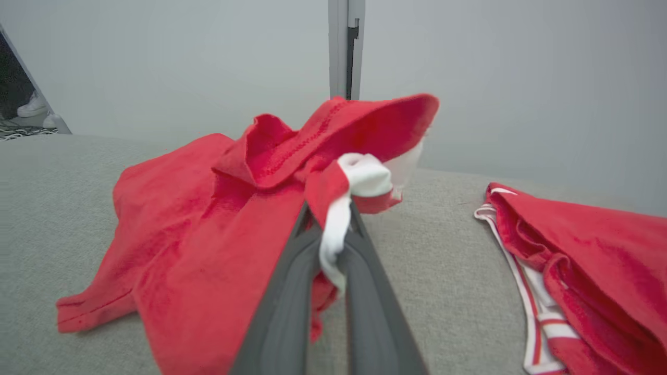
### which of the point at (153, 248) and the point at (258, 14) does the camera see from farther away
the point at (258, 14)

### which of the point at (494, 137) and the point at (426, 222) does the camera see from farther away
the point at (494, 137)

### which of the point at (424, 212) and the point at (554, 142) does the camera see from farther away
the point at (554, 142)

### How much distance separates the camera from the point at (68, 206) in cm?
25.6 centimetres

